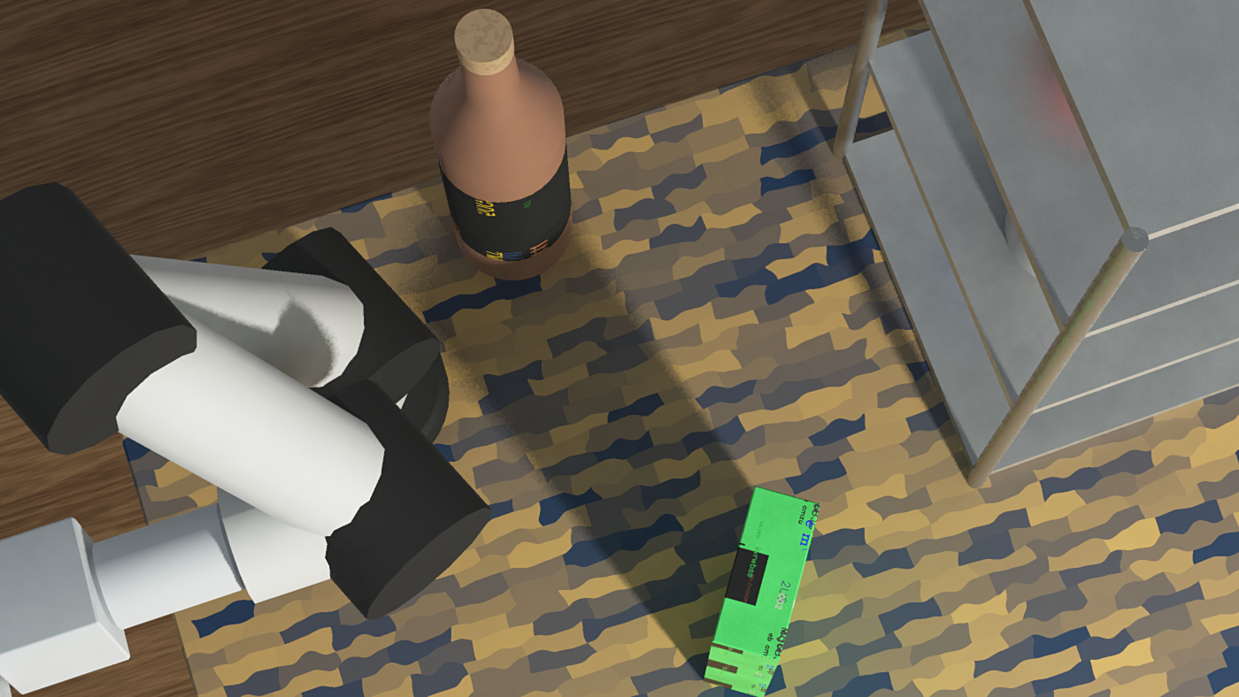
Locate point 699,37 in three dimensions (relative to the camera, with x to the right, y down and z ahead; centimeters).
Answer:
(8.0, -30.9, 226.9)

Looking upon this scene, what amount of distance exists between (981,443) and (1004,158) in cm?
31.9

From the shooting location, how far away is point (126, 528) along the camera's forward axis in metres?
2.139

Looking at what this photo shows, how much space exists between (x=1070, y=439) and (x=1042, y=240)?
0.318 meters

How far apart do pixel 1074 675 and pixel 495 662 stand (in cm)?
35.2

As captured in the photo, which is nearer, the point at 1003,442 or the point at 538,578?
the point at 1003,442

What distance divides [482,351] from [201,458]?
41.5cm

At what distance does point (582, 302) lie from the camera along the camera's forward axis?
57.15 inches

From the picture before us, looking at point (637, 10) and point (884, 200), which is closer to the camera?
point (884, 200)

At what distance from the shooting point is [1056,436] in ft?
4.647

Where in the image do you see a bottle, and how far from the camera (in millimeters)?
(502, 153), 1260 millimeters

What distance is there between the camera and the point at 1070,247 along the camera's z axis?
1.125 metres

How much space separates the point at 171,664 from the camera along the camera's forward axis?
210.4 cm

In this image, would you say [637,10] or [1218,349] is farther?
[637,10]

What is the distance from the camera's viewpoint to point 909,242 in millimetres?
1451

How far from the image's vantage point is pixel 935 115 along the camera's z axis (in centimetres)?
130.9

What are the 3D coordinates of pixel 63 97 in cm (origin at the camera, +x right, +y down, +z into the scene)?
(-55.0, -24.8, 225.6)

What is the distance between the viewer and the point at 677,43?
7.439 feet
